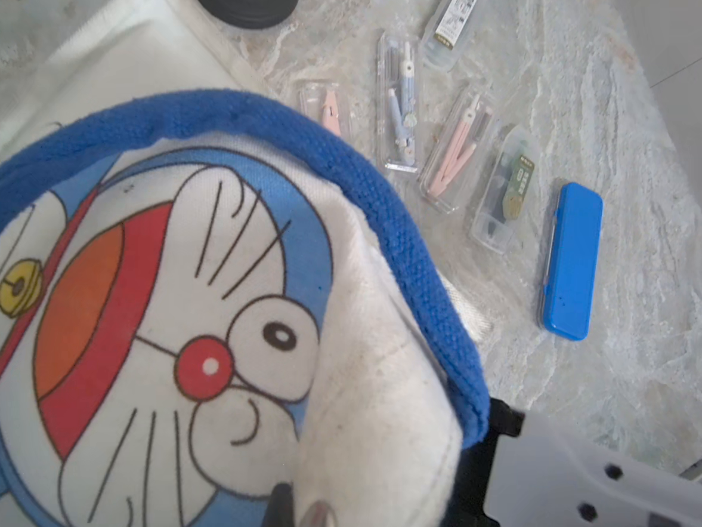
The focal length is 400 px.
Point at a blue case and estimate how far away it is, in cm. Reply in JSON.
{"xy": [566, 308], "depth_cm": 40.5}
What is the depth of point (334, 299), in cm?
11.3
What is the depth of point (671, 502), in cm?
14.9
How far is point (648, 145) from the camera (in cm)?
49.4
